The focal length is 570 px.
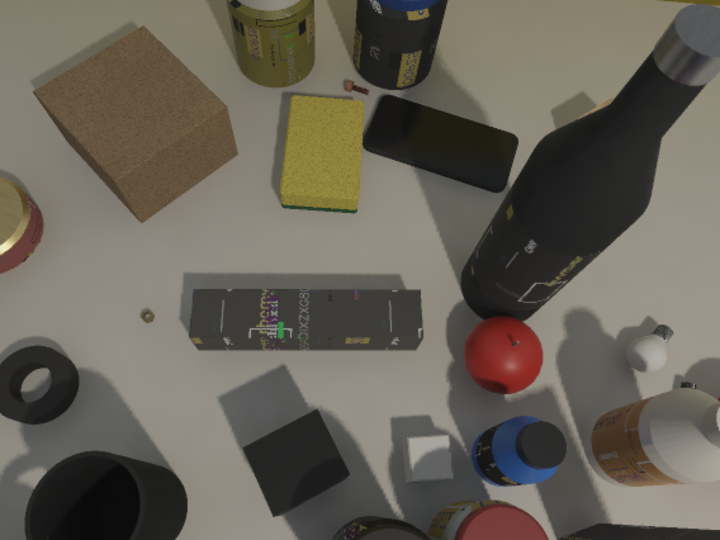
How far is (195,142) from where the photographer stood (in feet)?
1.626

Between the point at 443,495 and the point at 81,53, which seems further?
the point at 81,53

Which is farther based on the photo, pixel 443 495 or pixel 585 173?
pixel 443 495

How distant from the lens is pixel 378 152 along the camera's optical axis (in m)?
0.564

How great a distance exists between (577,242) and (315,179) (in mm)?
251

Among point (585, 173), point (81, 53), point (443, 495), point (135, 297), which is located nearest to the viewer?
point (585, 173)

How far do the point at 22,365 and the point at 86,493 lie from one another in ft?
0.407

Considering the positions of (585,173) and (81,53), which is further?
(81,53)

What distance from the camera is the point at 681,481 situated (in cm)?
37.7

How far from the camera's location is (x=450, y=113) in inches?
23.41

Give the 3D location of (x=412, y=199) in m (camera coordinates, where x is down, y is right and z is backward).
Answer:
(-0.068, 0.051, -0.552)

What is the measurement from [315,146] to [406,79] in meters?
0.129

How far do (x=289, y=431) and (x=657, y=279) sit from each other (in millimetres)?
373

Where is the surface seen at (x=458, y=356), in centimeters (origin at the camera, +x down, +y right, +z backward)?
(7.6, 8.6, -49.3)

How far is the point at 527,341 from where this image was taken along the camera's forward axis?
44.3cm

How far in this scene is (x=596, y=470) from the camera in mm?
459

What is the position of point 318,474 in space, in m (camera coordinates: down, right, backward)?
(0.138, -0.028, -0.379)

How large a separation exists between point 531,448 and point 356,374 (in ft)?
0.535

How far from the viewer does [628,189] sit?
0.316 m

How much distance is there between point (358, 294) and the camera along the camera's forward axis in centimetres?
46.7

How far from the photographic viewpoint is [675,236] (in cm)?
55.4

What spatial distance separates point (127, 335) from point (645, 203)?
1.335ft

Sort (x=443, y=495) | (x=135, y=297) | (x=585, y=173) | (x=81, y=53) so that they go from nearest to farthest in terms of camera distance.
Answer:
(x=585, y=173) → (x=443, y=495) → (x=135, y=297) → (x=81, y=53)
